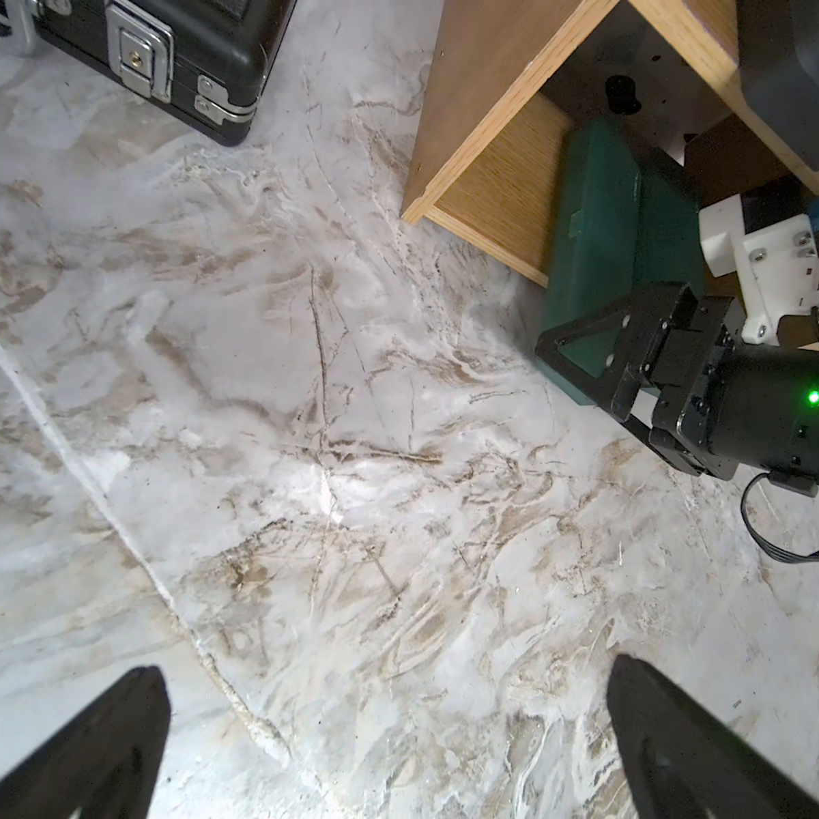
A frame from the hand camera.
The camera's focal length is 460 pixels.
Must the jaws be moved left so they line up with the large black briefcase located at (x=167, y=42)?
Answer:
Yes.
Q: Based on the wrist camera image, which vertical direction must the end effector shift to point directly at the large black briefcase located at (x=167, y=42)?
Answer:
Go up.
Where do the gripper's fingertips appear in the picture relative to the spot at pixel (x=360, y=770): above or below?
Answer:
The gripper's fingertips appear above the spot at pixel (x=360, y=770) in the picture.
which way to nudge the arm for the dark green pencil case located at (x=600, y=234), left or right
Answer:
Right.
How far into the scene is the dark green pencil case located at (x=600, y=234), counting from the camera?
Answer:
The dark green pencil case located at (x=600, y=234) sits about 322 millimeters away.
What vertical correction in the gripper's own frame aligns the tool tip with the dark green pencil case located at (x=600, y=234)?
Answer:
The TCP, moving up or down in the end effector's frame to center on the dark green pencil case located at (x=600, y=234), needs to go 54 millimeters up.
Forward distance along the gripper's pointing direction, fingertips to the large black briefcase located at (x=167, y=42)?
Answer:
The large black briefcase located at (x=167, y=42): 196 millimeters.
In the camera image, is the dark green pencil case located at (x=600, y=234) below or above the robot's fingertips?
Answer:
The dark green pencil case located at (x=600, y=234) appears above the robot's fingertips in the camera image.
